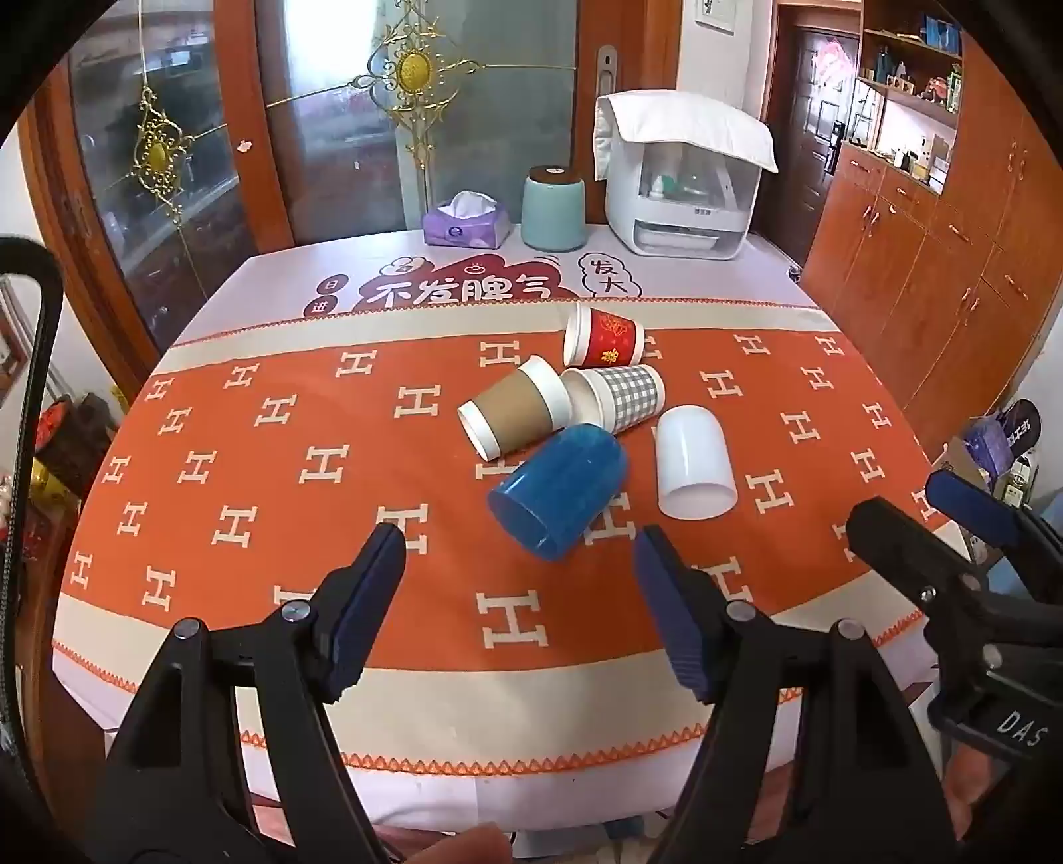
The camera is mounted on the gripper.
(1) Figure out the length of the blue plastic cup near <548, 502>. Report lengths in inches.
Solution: approx. 4.5 inches
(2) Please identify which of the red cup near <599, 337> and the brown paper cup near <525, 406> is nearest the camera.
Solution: the brown paper cup
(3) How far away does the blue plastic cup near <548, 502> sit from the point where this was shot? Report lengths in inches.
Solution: approx. 11.4 inches
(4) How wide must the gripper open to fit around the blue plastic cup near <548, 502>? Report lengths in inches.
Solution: approx. 2.7 inches
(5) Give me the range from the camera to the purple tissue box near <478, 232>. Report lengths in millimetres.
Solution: approx. 663 millimetres
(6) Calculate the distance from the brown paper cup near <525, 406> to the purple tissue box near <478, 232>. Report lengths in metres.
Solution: approx. 0.451 metres
